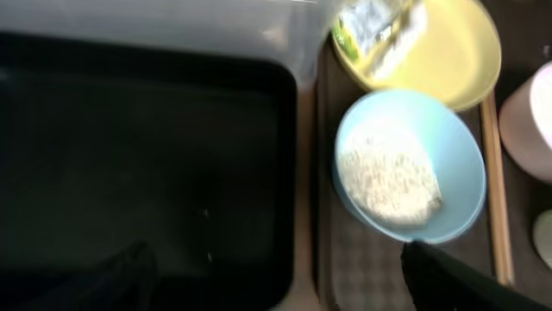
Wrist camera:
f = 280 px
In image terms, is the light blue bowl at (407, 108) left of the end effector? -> no
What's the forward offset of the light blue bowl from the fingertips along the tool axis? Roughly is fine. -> 6 inches
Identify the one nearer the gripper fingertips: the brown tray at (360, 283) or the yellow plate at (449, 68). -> the brown tray
